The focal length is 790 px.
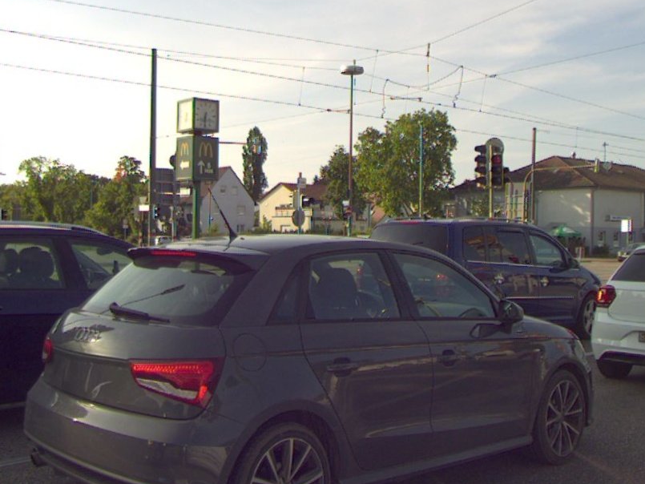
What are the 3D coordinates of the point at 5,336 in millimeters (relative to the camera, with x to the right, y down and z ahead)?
(-2237, 638, 5354)

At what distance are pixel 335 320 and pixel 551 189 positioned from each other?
81.0 meters

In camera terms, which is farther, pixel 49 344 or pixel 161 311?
pixel 49 344

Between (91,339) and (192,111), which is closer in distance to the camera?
(91,339)

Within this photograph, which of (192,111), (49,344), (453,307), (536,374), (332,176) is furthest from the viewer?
(332,176)

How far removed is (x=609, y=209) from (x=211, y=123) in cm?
6527

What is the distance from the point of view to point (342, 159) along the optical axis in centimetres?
7578

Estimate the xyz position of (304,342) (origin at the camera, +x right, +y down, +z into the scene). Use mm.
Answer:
(-94, 442, 3630)

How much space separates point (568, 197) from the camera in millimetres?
80259

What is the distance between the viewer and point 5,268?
6.64 meters

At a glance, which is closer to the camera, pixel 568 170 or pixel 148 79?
pixel 148 79

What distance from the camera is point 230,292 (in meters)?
3.59

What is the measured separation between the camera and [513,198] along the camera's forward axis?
5932 centimetres

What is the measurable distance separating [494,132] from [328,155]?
2128 inches

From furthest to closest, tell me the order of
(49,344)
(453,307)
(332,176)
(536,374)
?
(332,176) → (536,374) → (453,307) → (49,344)

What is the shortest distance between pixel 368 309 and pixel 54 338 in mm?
1612

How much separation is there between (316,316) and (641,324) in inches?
203

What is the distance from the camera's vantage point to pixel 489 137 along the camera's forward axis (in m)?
21.7

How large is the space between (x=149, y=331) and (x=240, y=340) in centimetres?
40

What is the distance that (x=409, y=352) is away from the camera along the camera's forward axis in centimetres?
420

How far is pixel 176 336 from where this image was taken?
338 cm

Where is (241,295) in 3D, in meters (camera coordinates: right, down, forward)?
(-0.38, 0.24, 3.62)

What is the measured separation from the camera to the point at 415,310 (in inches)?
174
